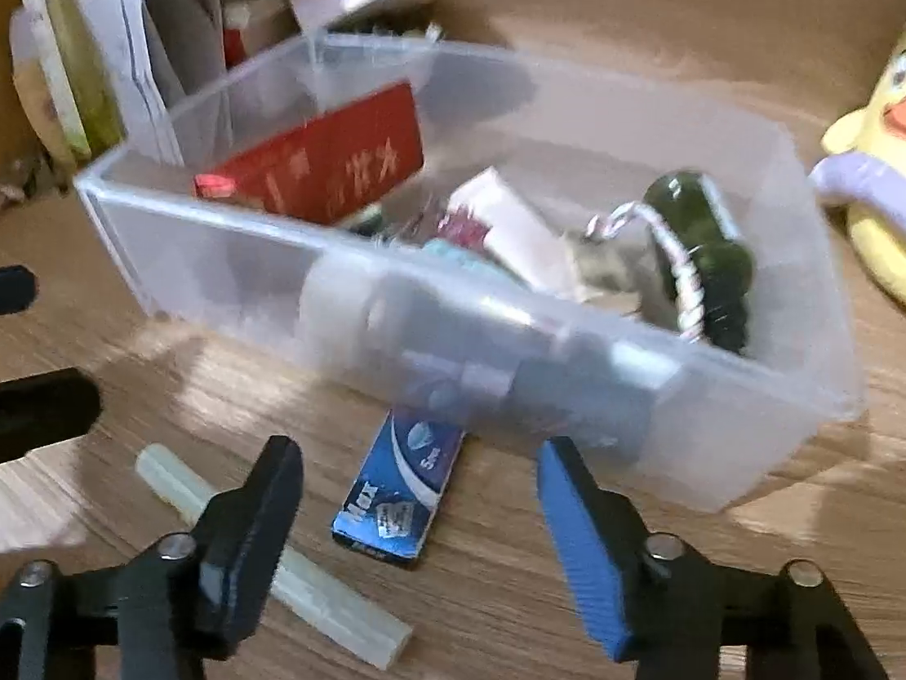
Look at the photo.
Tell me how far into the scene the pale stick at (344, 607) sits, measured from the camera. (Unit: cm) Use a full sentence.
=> The camera is separated from the pale stick at (344, 607) by 12.0 centimetres.
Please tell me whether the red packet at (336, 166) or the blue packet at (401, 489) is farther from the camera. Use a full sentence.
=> Between the red packet at (336, 166) and the blue packet at (401, 489), the more distant from the lens is the red packet.
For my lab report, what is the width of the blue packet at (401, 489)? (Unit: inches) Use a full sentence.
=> Width-wise, the blue packet at (401, 489) comes in at 1.1 inches.
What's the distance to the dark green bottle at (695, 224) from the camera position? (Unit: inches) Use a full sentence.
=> From the viewpoint of this photo, the dark green bottle at (695, 224) is 6.9 inches away.
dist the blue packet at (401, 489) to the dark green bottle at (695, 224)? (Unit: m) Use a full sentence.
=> The blue packet at (401, 489) and the dark green bottle at (695, 224) sit about 0.150 metres from each other.
